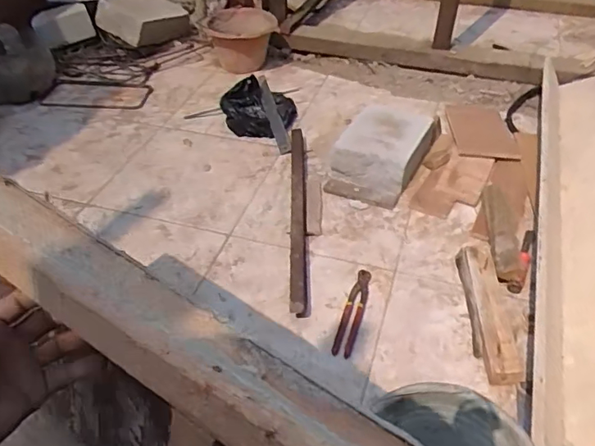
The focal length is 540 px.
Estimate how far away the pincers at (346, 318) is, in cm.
109.9
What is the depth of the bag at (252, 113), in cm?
163.3
